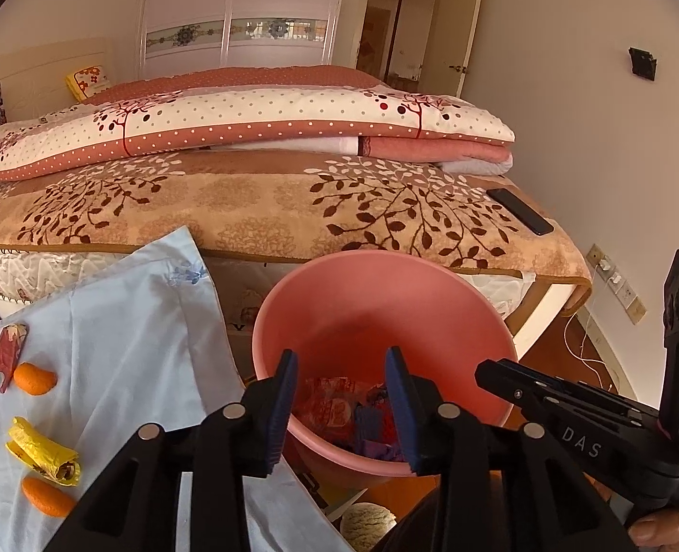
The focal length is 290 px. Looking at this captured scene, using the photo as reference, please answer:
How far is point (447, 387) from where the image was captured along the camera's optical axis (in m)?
0.32

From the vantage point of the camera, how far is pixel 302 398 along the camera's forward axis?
0.33 m

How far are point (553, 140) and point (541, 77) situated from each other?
0.44 m

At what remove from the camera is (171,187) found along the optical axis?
1.350 feet

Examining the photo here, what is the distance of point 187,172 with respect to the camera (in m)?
0.45

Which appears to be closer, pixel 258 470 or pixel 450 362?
pixel 258 470

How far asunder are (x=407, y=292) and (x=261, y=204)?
235mm

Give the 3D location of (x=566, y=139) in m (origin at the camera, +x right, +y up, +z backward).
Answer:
(1.198, 0.729, -1.078)

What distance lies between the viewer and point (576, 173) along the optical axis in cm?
105.1

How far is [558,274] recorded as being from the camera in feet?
1.41

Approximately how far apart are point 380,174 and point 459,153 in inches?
8.14

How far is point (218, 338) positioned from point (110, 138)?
1.822ft

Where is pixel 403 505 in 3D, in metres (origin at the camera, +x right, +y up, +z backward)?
(0.142, -0.510, -0.496)

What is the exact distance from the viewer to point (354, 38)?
6.884 ft

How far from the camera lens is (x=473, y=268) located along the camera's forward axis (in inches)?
16.08

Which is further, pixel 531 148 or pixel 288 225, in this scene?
pixel 531 148

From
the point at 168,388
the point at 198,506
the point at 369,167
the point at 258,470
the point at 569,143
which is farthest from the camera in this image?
the point at 569,143

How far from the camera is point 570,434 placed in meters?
0.07

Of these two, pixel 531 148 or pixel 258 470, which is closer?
pixel 258 470

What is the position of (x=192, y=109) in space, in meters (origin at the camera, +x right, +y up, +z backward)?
(-0.287, 0.325, -0.452)

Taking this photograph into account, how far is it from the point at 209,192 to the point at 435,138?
1.452ft

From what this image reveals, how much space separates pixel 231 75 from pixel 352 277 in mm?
1392

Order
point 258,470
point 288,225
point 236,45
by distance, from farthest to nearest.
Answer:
point 236,45 > point 288,225 > point 258,470
